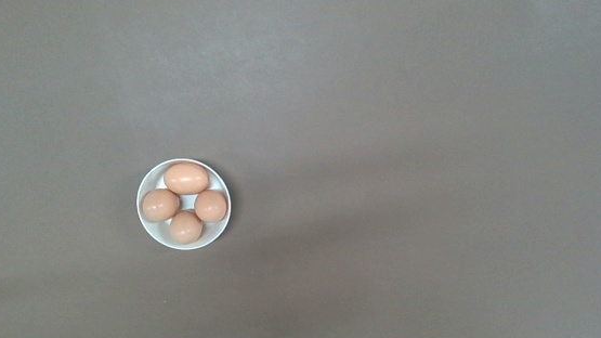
Prompt: Tell me the width of the white bowl in the real world. [cm] Just the number.
Response: 12.1

Prompt: What's the egg at <184, 178>'s width, in cm? Just the number.
Response: 5.6

Prompt: In this picture, how far from the camera is the white bowl, in cm? Just the number.
Response: 54.8

Prompt: How far away from the viewer does the egg at <184, 178> sit, in cm? Just the number.
Response: 53.1

Prompt: Give the 3D distance separating the white bowl at <153, 180> and the egg at <184, 178>. [cm] Just the number.
Response: 4.9

